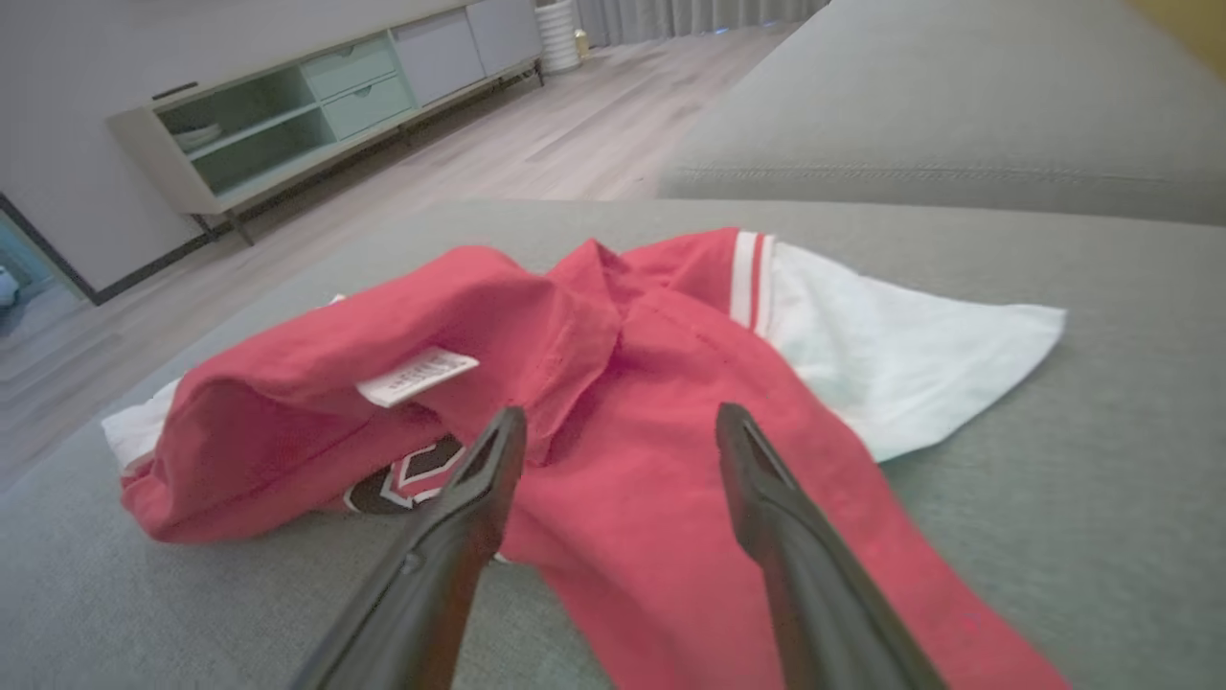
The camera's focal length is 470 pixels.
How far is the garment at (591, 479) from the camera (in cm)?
15.3
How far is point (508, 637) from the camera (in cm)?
14.1
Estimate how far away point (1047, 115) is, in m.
0.384
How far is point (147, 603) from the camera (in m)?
0.188
